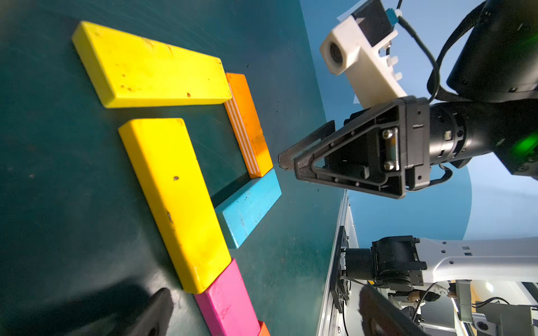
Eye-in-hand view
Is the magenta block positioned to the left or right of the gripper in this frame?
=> I'm going with left.
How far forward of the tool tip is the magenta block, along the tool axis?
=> 0.8 centimetres.
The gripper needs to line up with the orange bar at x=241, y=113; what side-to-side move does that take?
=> I'd say 2.0 centimetres to the left.
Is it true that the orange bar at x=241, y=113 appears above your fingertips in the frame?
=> Yes.
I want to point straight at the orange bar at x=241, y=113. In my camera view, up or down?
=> It has to go up to point at the orange bar at x=241, y=113.
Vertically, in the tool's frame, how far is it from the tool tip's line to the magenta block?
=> Should be 2.9 centimetres down.
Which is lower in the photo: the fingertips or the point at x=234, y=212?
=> In the photo, the fingertips appear lower than the point at x=234, y=212.
